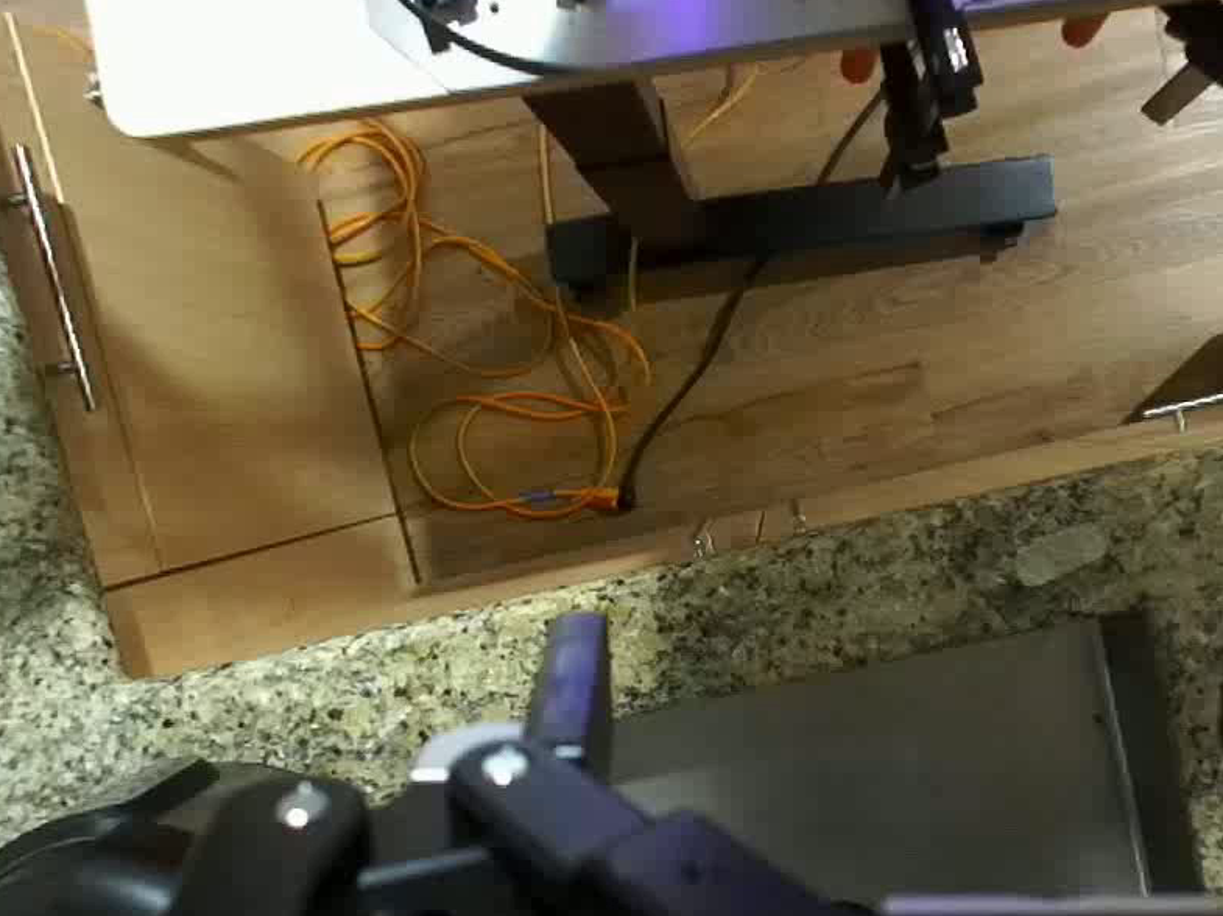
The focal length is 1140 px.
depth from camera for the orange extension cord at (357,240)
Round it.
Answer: approximately 159 cm
